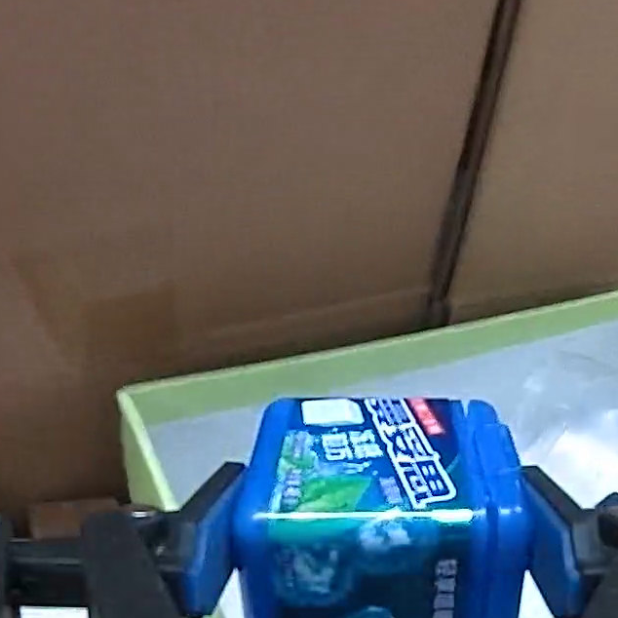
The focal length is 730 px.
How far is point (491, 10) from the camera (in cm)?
25.8
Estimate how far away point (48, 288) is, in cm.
22.3
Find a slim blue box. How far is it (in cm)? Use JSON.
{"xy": [378, 513], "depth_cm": 11.1}
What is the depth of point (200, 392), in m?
0.253
